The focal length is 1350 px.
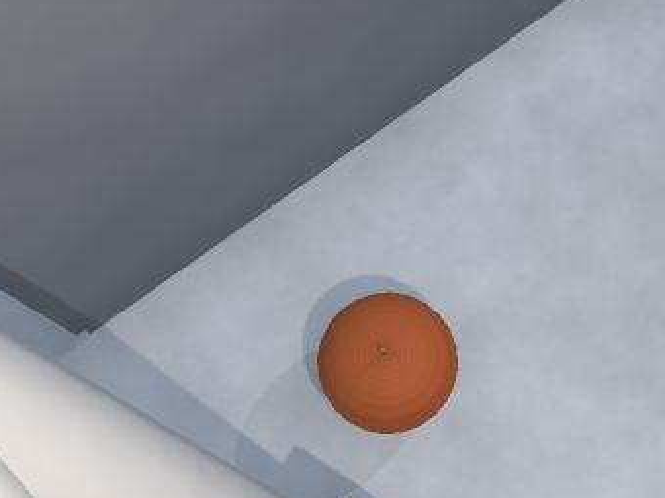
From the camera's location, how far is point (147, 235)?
26.33 inches

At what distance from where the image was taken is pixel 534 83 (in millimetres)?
756

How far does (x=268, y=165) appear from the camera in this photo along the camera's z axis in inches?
27.21

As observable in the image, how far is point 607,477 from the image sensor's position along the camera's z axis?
70.4cm

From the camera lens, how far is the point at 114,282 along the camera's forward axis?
69.7cm

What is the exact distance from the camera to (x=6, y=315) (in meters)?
0.752

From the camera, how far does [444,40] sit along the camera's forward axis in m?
0.695
